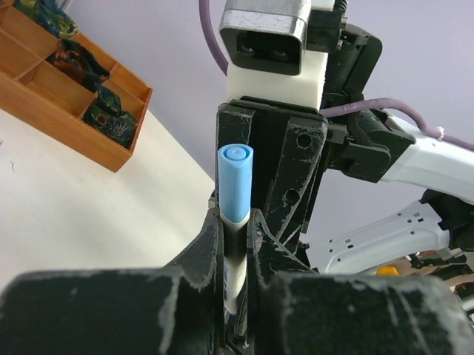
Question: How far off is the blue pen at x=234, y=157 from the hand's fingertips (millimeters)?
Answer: The Euclidean distance from the gripper fingertips to the blue pen at x=234, y=157 is 59 millimeters.

